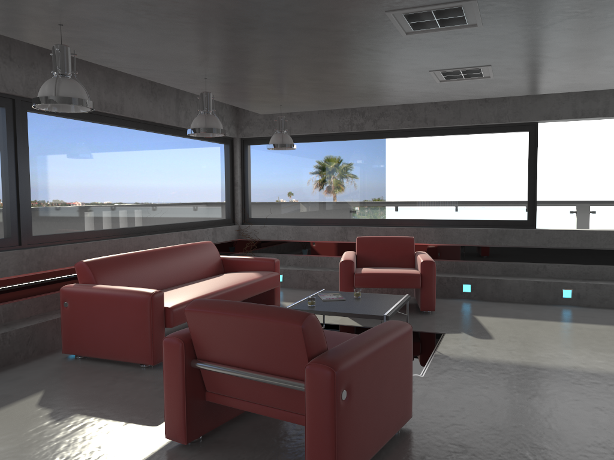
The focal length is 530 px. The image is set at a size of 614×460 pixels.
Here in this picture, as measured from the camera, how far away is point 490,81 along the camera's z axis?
5540mm

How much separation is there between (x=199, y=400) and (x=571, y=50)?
3950 mm

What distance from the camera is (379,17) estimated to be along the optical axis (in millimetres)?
3519

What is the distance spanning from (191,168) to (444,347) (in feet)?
15.5

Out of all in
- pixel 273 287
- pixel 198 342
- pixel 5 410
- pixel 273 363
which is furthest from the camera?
pixel 273 287

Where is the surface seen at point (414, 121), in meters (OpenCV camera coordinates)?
(1.61, -1.61, 7.93)

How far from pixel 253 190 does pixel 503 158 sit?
13.4 feet

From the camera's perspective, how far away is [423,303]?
6506 mm

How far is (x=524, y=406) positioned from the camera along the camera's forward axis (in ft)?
12.0

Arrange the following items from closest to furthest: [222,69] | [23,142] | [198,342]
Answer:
[198,342], [222,69], [23,142]

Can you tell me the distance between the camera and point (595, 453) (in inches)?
118

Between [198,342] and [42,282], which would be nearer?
[198,342]

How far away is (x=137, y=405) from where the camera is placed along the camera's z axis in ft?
12.3

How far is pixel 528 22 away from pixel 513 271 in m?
4.62

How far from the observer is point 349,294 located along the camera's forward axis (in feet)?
18.4

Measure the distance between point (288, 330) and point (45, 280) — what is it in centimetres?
379

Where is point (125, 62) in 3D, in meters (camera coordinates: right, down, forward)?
(-1.59, -1.46, 4.64)

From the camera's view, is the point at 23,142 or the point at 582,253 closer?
the point at 23,142

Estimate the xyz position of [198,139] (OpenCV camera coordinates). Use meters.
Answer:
(-1.68, -1.39, 8.21)

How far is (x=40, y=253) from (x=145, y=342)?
5.67ft

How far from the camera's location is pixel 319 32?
3833 mm

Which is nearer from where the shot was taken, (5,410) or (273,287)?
(5,410)

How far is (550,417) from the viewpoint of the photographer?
348 centimetres
